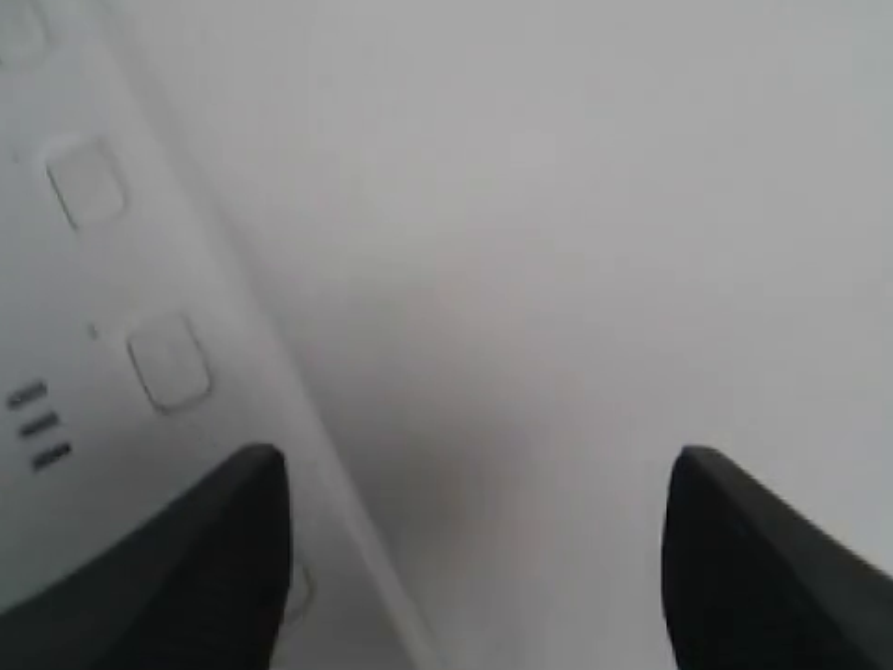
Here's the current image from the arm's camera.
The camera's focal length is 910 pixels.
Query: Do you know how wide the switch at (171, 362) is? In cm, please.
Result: 1.2cm.
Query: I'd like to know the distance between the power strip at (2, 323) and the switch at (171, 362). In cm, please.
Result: 3.2cm.
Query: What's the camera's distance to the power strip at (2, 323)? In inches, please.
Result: 6.6in.
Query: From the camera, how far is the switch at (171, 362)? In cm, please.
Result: 16.4cm.
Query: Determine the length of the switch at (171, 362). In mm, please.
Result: 17mm.
